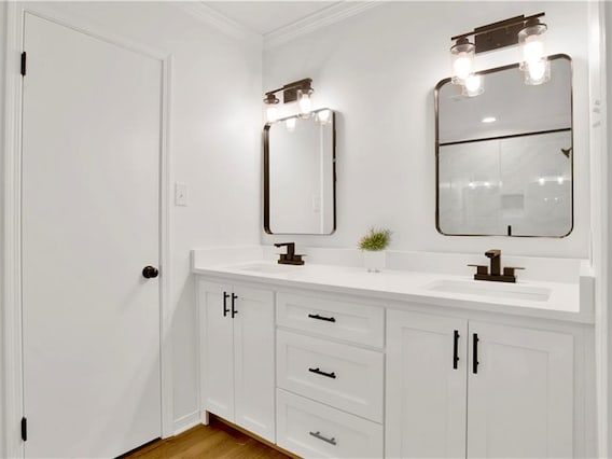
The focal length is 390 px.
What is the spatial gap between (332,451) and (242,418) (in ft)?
1.76

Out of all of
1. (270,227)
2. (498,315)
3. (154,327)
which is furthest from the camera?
(270,227)

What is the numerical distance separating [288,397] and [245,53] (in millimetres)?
2084

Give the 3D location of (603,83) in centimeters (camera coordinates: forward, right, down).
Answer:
(45, 33, -16)

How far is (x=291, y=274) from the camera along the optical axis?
2.08 m

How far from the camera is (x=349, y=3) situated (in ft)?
7.35

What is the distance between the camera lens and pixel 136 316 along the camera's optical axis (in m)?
1.97

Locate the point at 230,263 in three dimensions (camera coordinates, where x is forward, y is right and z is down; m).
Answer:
(2.39, -0.47, 0.21)

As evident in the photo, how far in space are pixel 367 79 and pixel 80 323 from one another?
1.94 metres

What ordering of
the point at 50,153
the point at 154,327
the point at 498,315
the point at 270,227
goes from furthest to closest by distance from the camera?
the point at 270,227 → the point at 154,327 → the point at 50,153 → the point at 498,315

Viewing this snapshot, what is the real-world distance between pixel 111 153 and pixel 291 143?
109 cm

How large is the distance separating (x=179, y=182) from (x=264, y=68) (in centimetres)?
108

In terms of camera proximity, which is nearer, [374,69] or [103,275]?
[103,275]

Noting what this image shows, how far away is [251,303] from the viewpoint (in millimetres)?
1931

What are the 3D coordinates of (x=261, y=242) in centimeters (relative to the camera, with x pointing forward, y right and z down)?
(266, -31, 9)

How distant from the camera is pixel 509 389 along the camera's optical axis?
4.14 ft

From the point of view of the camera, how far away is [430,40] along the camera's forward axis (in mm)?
2017

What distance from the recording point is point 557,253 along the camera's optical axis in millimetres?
1702

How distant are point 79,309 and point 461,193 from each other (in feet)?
6.13

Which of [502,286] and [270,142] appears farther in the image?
[270,142]

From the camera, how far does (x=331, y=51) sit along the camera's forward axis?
2.38 meters

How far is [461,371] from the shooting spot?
1.34 m

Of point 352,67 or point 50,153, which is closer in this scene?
point 50,153
